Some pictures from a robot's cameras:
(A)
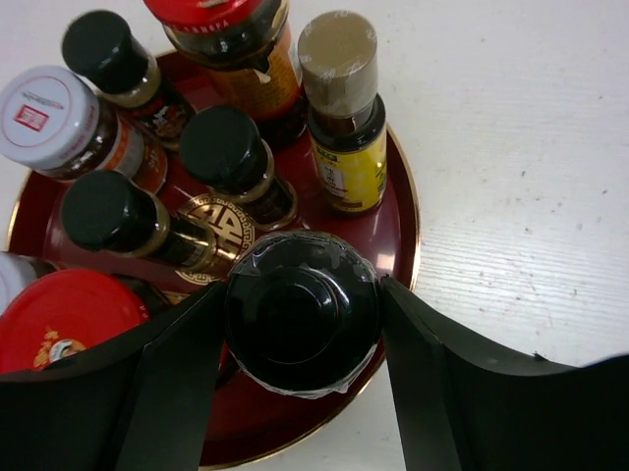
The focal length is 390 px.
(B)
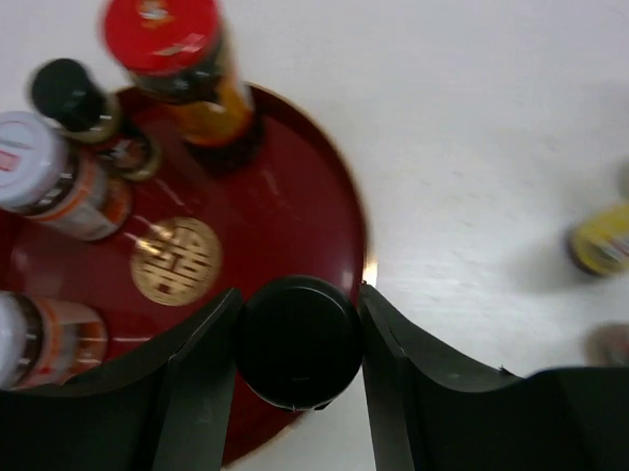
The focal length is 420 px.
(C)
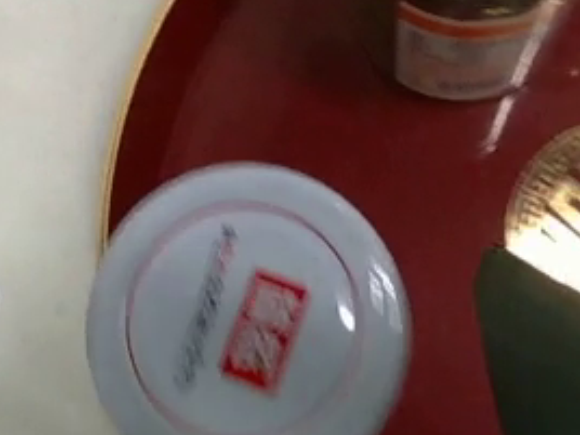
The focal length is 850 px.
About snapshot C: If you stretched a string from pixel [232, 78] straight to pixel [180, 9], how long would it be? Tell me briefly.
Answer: Approximately 2.8 centimetres.
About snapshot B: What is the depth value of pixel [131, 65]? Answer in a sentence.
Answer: It's 21.5 centimetres away.
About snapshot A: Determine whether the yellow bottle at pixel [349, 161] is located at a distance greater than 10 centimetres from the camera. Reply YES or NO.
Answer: YES
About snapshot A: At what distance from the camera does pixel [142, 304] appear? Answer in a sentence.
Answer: Its depth is about 14.9 centimetres.
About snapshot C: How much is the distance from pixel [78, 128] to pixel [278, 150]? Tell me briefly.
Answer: Around 6.6 centimetres.
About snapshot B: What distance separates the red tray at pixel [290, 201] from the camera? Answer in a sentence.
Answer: I'd say 33.0 centimetres.
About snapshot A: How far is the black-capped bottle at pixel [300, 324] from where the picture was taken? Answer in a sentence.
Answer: The black-capped bottle at pixel [300, 324] sits about 11.7 centimetres away.
